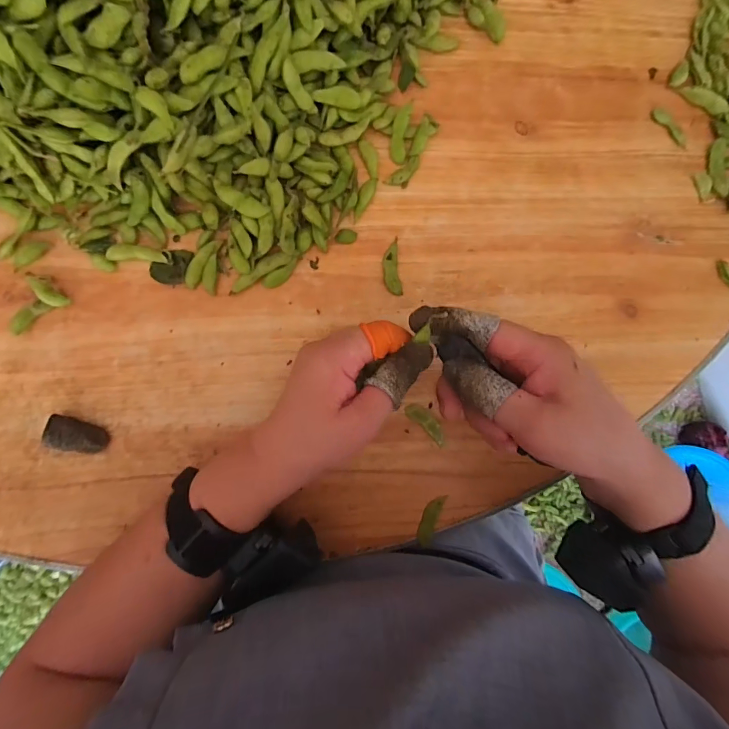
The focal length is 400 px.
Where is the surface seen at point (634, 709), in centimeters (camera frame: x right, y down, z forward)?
(12.7, 16.2, 19.0)

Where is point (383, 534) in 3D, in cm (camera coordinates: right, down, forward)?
(1.5, 13.5, 31.8)

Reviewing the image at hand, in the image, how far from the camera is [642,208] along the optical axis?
34.4 cm

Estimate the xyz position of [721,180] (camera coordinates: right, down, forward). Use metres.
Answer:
(0.307, -0.158, 0.345)

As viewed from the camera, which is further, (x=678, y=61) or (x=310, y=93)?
(x=678, y=61)

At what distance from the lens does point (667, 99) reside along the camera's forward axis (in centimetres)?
34.8

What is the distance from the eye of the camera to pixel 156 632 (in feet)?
0.785

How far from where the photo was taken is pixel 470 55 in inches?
13.04

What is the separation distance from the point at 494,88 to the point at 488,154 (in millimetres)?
55

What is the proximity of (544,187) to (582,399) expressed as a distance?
0.696 ft

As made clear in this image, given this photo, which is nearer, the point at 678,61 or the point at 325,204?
the point at 325,204

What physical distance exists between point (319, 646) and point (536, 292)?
11.51 inches

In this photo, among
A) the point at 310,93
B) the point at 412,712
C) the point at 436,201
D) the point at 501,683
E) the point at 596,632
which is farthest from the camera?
the point at 436,201

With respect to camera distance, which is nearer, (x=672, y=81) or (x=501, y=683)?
(x=501, y=683)

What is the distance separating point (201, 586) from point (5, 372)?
21.3 cm

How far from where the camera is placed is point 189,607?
0.820 feet

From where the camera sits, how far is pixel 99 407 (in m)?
0.301

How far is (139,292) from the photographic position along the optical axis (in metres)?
0.306

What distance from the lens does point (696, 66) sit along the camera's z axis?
350 mm

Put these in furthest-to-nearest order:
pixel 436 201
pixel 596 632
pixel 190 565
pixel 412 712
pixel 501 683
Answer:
pixel 436 201 → pixel 190 565 → pixel 596 632 → pixel 501 683 → pixel 412 712

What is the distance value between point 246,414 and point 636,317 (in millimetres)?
334

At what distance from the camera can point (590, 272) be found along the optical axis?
33.9 cm

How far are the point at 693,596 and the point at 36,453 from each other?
485 mm
